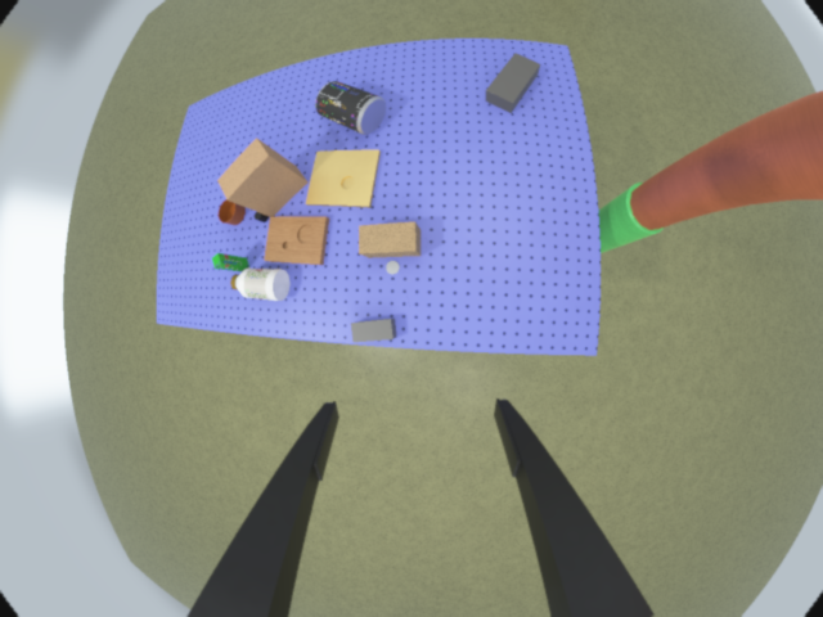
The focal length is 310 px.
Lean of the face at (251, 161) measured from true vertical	89°
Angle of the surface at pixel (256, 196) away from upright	0°
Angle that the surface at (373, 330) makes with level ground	0°
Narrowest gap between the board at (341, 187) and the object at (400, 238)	4.2 cm
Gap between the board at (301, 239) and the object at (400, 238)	7.6 cm
